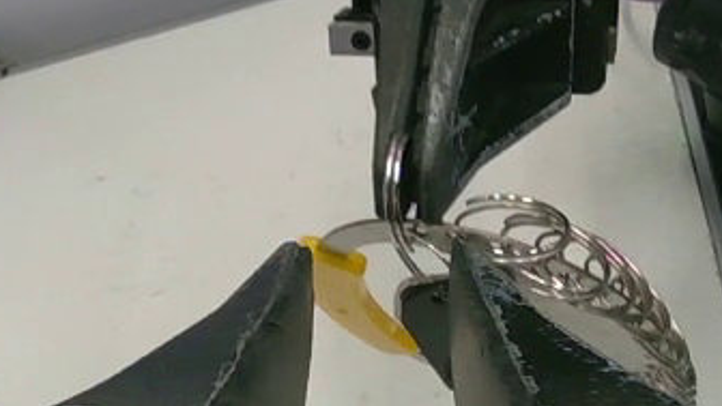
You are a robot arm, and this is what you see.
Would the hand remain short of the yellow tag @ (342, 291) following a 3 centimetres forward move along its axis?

No

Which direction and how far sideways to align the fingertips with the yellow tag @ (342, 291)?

0.9 centimetres left

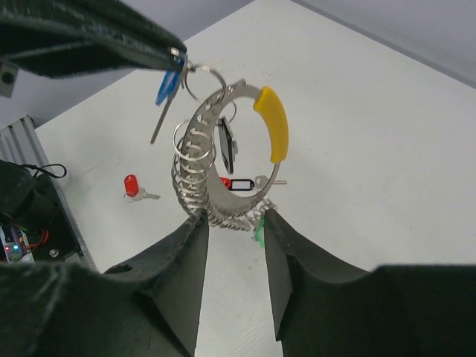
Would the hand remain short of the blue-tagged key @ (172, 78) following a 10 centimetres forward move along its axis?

No

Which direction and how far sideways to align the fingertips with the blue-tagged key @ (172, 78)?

3.1 centimetres left

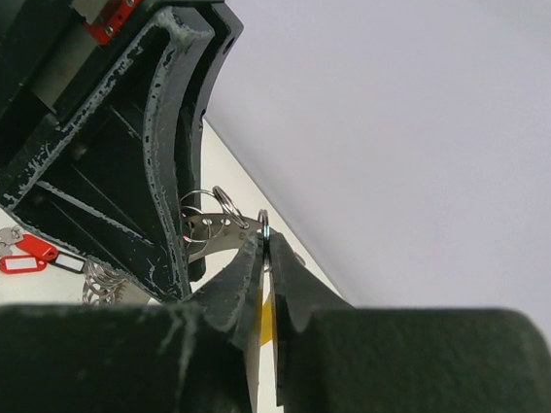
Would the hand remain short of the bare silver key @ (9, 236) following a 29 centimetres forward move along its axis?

No

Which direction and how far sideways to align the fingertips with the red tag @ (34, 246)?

27.7 centimetres left

